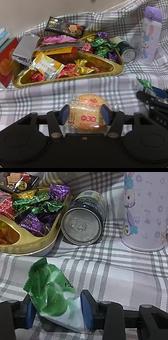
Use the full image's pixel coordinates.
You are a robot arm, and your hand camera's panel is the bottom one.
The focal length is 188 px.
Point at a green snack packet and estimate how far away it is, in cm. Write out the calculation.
Position in the image: (53, 290)
Edge pixels: (30, 267), (81, 332)
Size in pixels = √((81 − 30)² + (332 − 267)²) = 83 px
Actual size ≈ 6.1 cm
Depth = focal length × actual size / size in pixels = 188 × 6.1 / 83 = 13.8 cm
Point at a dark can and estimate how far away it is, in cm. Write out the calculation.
Position in the image: (84, 220)
Edge pixels: (64, 214), (104, 221)
Size in pixels = √((104 − 64)² + (221 − 214)²) = 41 px
Actual size ≈ 5.3 cm
Depth = focal length × actual size / size in pixels = 188 × 5.3 / 41 = 24.3 cm
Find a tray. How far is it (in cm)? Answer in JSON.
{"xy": [5, 249], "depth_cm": 21.4}
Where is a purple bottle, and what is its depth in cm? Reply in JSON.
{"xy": [147, 185], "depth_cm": 19.6}
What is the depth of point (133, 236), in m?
0.231
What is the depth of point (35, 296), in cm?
12.6
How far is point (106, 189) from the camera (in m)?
0.312
